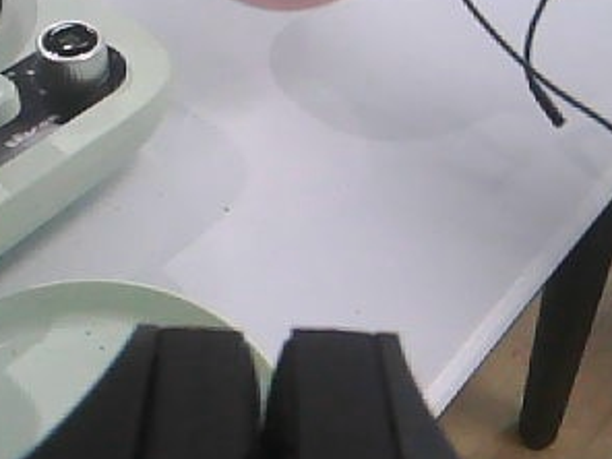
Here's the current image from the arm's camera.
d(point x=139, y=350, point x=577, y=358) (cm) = 113.6
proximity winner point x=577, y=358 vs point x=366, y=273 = point x=366, y=273
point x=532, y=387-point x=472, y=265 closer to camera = point x=472, y=265
